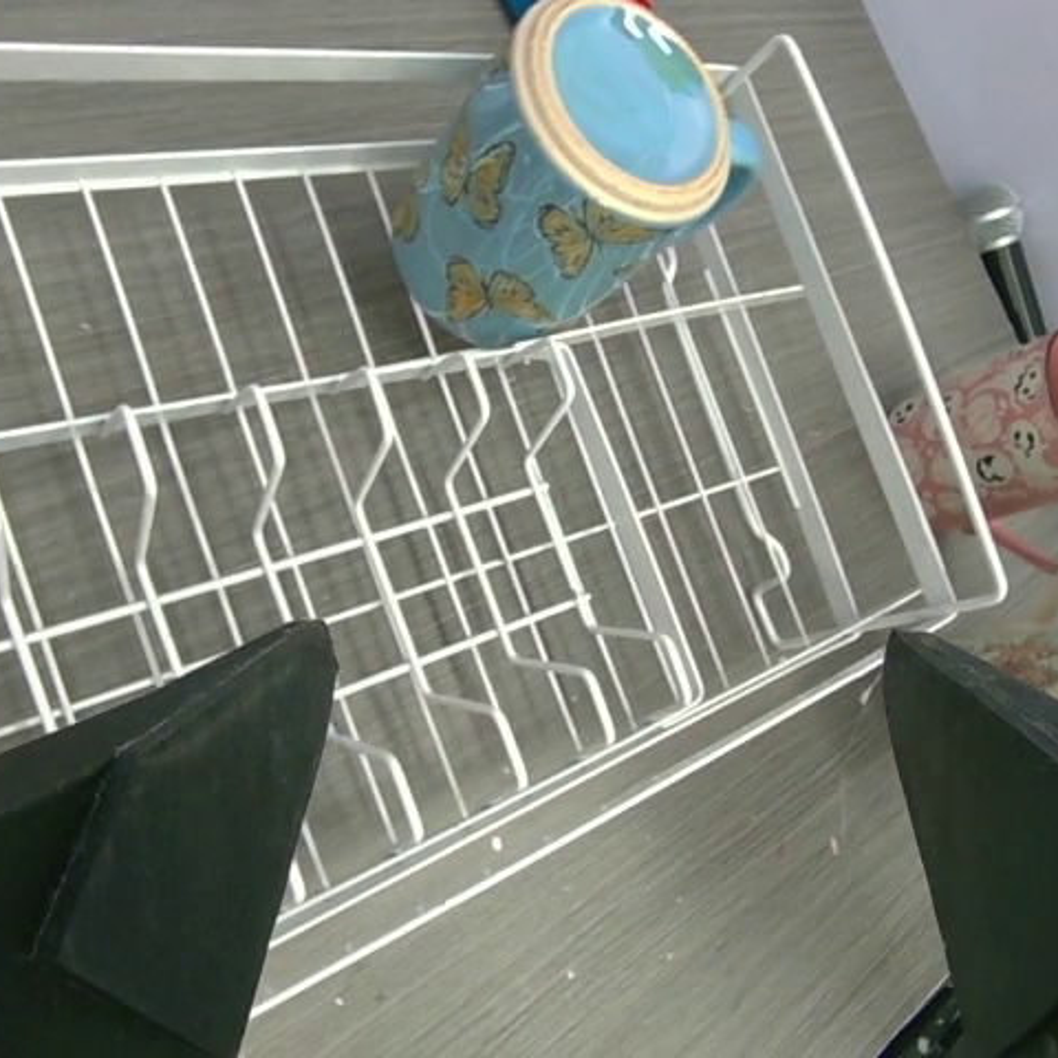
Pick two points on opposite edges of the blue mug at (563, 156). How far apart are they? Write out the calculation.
True span ~ 13.5 cm
Opposite edges: (402, 275), (697, 59)
Apparent span = sqrt((697 - 402)**2 + (275 - 59)**2) = 366 px
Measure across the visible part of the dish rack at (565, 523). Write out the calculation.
True span ~ 30.1 cm
Opposite edges: (277, 149), (376, 949)
Apparent span = sqrt((376 - 277)**2 + (949 - 149)**2) = 806 px
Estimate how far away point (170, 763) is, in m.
0.095
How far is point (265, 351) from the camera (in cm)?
38.4
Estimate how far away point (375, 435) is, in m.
0.396
